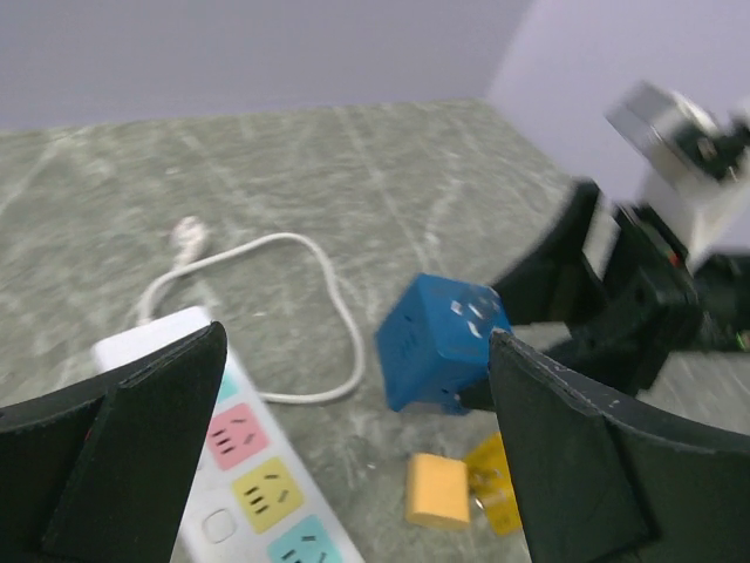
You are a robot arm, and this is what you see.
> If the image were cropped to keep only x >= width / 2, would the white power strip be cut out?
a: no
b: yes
b
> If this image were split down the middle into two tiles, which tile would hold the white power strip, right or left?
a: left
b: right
a
